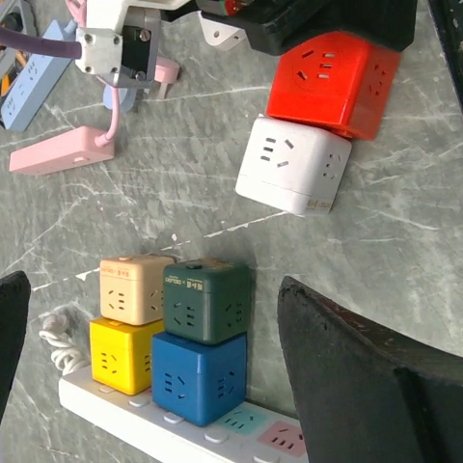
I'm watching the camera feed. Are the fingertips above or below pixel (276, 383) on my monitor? Above.
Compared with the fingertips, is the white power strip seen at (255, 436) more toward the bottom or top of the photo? Bottom.
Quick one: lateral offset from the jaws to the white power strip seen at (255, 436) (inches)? Right 2.7 in.
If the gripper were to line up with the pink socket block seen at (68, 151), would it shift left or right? Left.
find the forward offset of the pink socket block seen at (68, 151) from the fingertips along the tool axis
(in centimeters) Approximately 27.3 cm.
